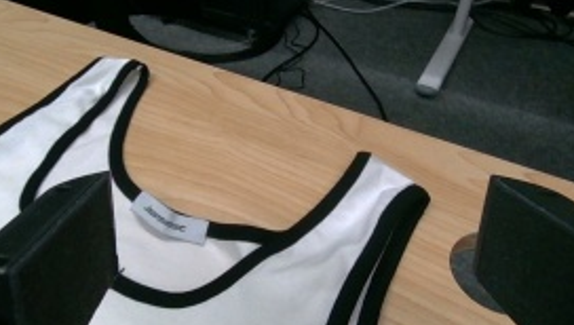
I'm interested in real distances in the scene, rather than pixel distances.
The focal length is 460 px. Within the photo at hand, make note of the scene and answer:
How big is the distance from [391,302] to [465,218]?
0.07 m

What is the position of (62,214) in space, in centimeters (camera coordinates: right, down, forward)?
(-3.8, 0.9, 7.5)

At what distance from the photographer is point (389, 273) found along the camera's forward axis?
24.4 cm

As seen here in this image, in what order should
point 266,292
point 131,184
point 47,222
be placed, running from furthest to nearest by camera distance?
point 131,184 → point 266,292 → point 47,222

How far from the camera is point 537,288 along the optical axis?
0.09 m

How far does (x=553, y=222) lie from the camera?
0.268 feet

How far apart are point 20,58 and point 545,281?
429 millimetres

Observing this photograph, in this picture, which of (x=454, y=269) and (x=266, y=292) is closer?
(x=266, y=292)

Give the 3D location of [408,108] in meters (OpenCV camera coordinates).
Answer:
(0.371, -0.166, 1.449)

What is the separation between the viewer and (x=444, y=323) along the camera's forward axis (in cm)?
22.8

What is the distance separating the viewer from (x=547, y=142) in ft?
4.43

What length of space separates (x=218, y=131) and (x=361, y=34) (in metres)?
1.53

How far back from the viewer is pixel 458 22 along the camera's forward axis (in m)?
1.63

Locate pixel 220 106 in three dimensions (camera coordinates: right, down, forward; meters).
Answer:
(-0.050, -0.042, 0.342)

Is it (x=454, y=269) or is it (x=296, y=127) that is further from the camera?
(x=296, y=127)

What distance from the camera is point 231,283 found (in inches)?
8.94

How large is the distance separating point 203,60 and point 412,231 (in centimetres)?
143.8

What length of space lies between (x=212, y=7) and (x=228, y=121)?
4.464 feet

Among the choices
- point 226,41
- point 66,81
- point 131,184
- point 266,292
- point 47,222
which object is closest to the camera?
point 47,222

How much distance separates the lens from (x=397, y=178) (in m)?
0.28

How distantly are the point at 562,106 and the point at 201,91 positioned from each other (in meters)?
1.43

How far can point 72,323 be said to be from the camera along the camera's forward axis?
7.7 cm

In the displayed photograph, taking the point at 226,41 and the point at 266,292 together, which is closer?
the point at 266,292
